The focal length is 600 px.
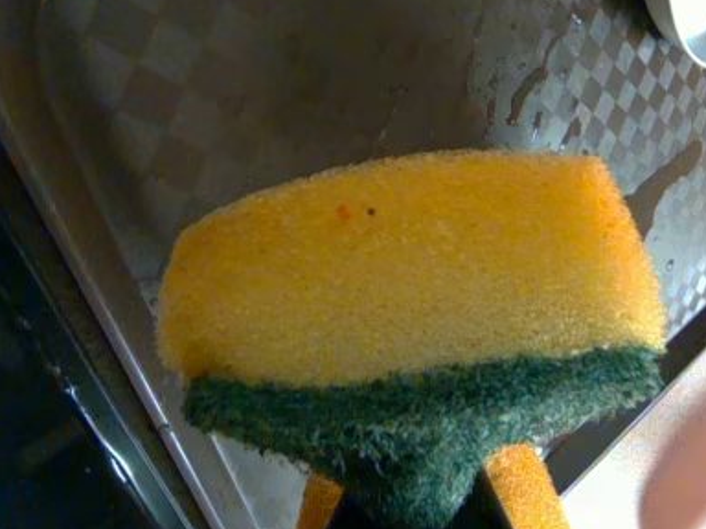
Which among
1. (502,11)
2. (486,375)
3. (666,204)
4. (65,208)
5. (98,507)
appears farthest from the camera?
(666,204)

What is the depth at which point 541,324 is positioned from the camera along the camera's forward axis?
0.068 m

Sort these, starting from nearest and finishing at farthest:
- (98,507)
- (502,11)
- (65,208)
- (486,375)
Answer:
(486,375)
(65,208)
(98,507)
(502,11)

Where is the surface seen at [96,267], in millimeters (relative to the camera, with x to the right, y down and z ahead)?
(-62, 1, 155)

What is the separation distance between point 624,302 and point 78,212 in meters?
0.129

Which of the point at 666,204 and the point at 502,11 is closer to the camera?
the point at 502,11

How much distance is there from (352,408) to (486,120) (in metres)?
0.178

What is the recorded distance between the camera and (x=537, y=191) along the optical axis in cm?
7.2

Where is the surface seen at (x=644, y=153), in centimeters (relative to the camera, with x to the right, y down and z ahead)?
(15.0, -5.7, 29.0)

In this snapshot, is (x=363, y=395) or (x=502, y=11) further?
(x=502, y=11)

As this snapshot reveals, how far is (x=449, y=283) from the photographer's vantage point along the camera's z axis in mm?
68

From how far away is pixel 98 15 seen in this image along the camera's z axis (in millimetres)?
145

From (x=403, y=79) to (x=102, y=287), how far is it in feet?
0.366

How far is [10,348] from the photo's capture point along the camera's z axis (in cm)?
15.5

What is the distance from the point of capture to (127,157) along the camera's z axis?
0.158 m

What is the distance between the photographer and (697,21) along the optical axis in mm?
282

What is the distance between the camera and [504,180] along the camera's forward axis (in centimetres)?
7.2

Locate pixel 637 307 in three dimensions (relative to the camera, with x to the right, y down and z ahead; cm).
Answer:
(3.6, 0.5, 7.1)

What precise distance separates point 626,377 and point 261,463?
16.1cm

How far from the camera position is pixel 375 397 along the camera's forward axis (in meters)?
0.068

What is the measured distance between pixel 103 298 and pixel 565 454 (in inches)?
10.35

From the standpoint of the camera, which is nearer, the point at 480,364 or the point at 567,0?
the point at 480,364
